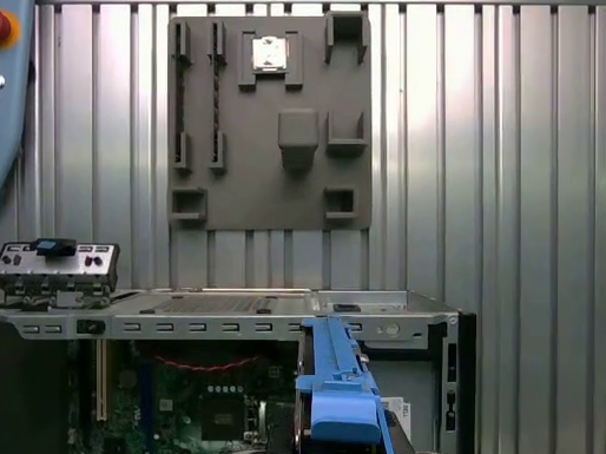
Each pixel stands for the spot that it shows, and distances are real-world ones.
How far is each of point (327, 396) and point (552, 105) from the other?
480mm

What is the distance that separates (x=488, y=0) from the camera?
495 mm

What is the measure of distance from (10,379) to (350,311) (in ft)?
0.86

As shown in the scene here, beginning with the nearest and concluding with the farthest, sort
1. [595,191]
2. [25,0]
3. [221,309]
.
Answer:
[221,309] < [25,0] < [595,191]

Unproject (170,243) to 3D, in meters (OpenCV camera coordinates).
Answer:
(-0.138, 0.018, 0.484)

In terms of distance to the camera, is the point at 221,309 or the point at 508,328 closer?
the point at 221,309

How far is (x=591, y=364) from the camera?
1.582ft

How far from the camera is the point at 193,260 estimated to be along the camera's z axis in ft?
1.58

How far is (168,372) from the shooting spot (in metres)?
0.46

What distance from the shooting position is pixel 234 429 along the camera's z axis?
0.46 meters

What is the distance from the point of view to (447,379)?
0.31 m

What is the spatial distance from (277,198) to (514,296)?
269 millimetres

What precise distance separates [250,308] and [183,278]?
164 millimetres

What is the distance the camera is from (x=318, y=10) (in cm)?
49.4

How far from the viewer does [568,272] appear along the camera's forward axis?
486 millimetres

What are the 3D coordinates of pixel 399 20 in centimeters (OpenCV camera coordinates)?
(10.0, -21.5, 49.5)

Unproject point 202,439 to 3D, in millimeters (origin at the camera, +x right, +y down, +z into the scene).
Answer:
(-102, 214, 458)

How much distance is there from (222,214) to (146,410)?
8.36 inches

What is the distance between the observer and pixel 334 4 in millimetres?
496

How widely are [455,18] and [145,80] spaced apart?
330 mm

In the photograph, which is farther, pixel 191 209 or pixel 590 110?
pixel 590 110

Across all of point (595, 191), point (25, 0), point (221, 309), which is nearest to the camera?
point (221, 309)
